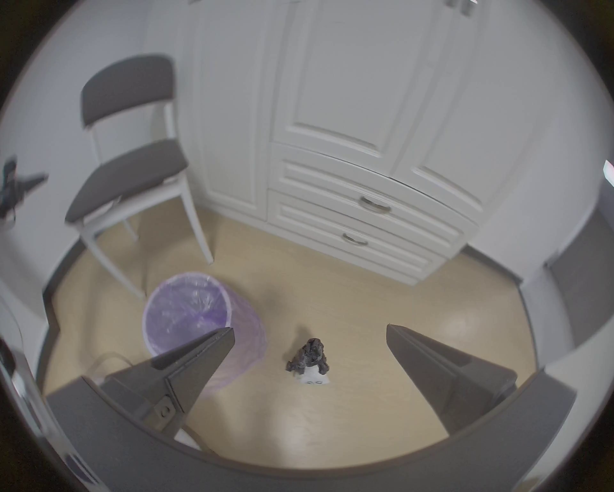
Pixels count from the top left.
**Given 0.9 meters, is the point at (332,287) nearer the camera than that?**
Yes.

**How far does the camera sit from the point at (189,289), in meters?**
0.374 meters.

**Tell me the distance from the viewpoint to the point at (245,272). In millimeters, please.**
668 millimeters.

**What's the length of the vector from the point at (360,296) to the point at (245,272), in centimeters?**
50.3 centimeters.

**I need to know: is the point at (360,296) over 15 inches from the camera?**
Yes.

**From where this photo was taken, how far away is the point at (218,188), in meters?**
0.714 meters.

